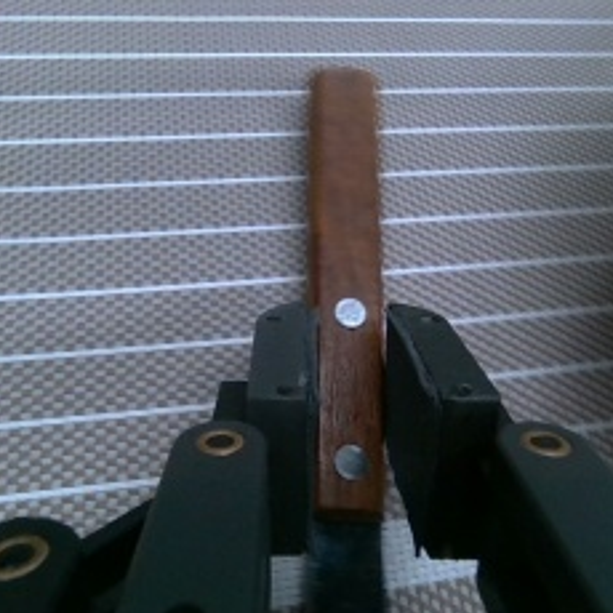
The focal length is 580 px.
**Question:** To lose sight of the grey-and-white striped placemat located at (131, 246) as quickly as possible by panning, which way should the camera go, right or left?
**Answer:** right

**Question:** To protect a centred gripper from the grey-and-white striped placemat located at (131, 246), on which side should a bumper pad go, left or right?
**Answer:** left

